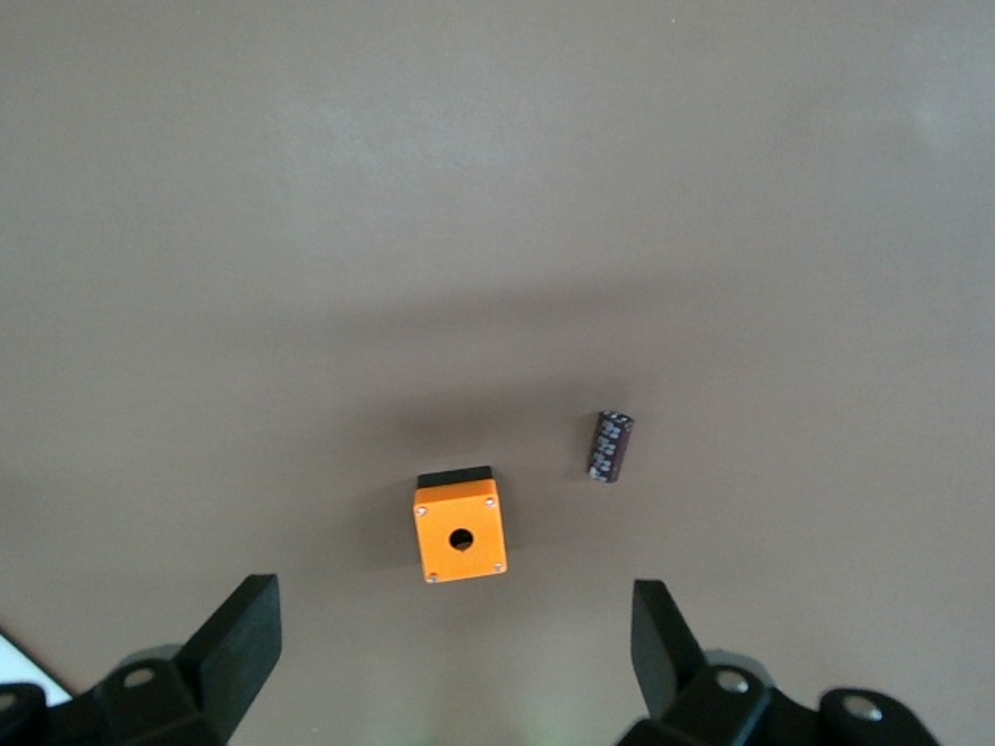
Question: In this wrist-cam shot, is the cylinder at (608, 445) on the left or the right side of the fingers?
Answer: right

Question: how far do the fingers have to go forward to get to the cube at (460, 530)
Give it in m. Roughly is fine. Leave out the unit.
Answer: 0.36

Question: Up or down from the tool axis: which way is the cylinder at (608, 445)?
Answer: down

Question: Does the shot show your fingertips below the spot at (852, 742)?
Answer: no

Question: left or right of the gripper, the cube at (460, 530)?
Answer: left

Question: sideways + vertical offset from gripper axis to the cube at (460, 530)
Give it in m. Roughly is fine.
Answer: 0.02 to the left, 0.12 down

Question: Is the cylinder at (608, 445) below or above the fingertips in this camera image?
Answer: above

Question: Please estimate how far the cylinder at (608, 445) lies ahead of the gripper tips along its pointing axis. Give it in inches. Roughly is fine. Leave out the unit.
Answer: 15

